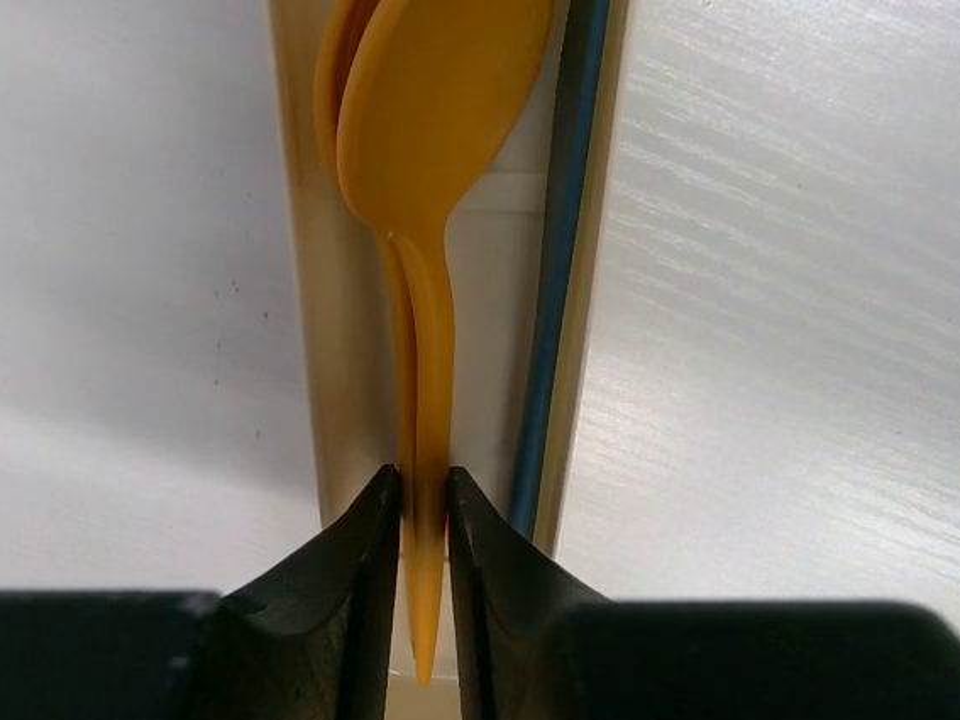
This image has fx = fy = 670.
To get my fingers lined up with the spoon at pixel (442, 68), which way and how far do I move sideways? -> right 0.004 metres
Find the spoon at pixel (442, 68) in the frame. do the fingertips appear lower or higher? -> lower
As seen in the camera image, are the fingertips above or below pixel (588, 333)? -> below
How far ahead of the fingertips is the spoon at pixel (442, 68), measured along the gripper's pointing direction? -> 0.024 metres
